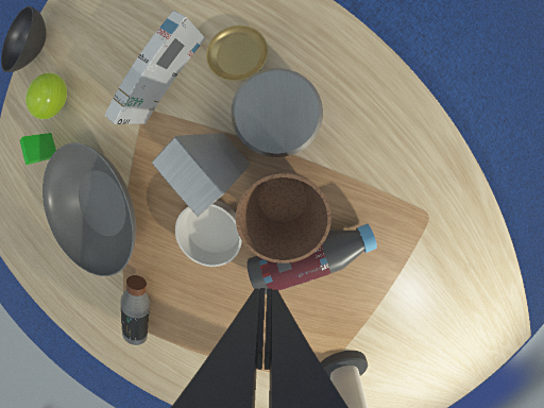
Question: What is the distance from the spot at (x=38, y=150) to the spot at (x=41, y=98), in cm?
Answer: roughly 8 cm

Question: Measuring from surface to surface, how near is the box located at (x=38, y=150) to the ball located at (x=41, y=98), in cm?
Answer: roughly 3 cm

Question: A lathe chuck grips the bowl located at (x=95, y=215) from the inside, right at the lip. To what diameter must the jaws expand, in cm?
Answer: roughly 17 cm

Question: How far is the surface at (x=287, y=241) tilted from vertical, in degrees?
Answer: roughly 9 deg

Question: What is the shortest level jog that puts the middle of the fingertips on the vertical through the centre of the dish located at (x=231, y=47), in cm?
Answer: roughly 17 cm

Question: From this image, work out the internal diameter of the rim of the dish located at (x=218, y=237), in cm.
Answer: roughly 7 cm

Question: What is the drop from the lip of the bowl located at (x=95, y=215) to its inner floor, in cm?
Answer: roughly 4 cm

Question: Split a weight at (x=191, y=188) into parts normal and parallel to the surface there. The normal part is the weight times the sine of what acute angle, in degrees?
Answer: roughly 90 deg

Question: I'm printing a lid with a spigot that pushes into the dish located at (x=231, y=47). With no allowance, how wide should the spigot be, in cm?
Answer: roughly 6 cm

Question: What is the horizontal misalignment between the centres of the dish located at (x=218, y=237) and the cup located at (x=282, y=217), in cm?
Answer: roughly 9 cm

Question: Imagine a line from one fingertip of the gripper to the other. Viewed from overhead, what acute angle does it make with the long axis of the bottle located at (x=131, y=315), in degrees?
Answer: roughly 71 deg

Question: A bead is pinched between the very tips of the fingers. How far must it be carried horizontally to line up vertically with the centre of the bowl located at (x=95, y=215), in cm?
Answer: roughly 24 cm

